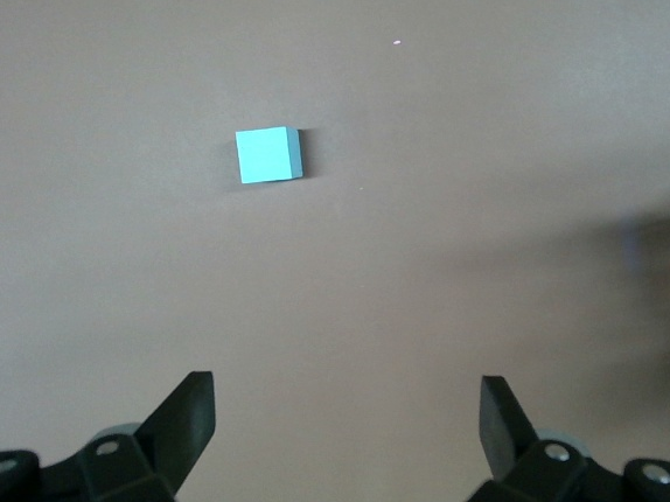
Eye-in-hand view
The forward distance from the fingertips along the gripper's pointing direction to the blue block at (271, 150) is 35.7 centimetres.
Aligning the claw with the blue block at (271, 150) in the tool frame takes 10.9 centimetres to the left and 11.9 centimetres up.
